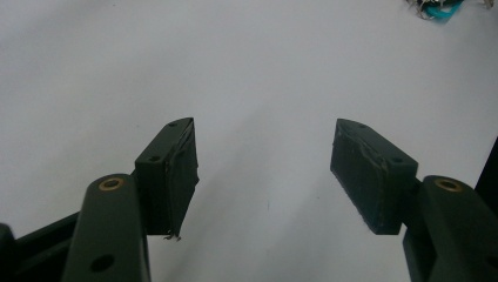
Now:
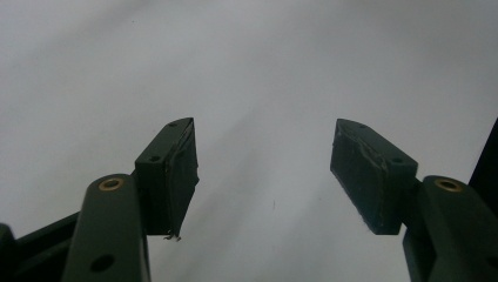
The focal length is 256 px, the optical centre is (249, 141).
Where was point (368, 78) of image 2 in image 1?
[372, 64]
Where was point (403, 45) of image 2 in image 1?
[411, 27]
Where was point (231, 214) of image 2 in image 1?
[223, 215]
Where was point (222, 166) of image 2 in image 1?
[213, 163]
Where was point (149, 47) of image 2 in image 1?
[133, 33]
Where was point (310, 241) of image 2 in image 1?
[308, 243]
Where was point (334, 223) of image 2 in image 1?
[334, 224]
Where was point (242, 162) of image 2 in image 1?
[234, 159]
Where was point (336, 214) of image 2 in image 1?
[336, 213]
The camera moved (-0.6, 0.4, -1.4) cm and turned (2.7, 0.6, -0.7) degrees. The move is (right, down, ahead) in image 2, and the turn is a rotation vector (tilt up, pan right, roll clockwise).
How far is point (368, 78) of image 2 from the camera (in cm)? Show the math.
Match in image 1: (372, 64)
Lens distortion: small
With the camera's turn undone = (372, 64) rotated by (-2.7, -0.6, 0.7) degrees = (368, 79)
Disparity in y = 79 - 78 = 1 px, too small to triangulate
Estimated depth ≈ 21.6 cm
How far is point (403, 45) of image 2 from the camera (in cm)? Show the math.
Match in image 1: (411, 27)
Lens distortion: small
With the camera's turn undone = (411, 27) rotated by (-2.7, -0.6, 0.7) degrees = (405, 44)
Disparity in x = 405 - 403 = 2 px, too small to triangulate
Estimated depth ≈ 24.0 cm
